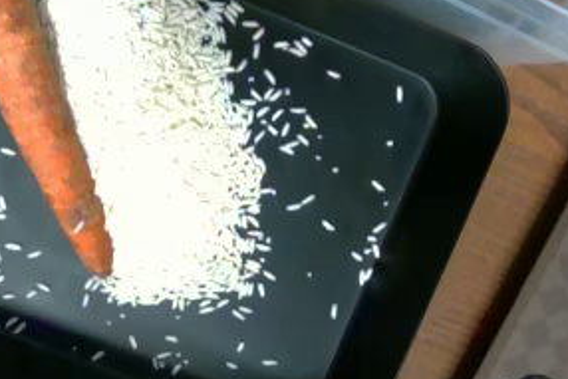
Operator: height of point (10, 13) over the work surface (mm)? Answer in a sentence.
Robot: Relative to the work surface, the height of point (10, 13) is 29 mm.
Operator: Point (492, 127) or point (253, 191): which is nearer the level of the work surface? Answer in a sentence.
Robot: Of point (492, 127) and point (253, 191), point (253, 191) is lower.
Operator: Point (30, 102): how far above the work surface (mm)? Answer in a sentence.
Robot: Point (30, 102) is 25 mm above the work surface.
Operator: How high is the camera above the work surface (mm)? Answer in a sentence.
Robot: The lens's height over the work surface is 274 mm.
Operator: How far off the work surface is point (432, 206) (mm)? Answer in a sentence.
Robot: Measured up from the work surface, point (432, 206) is at 16 mm.
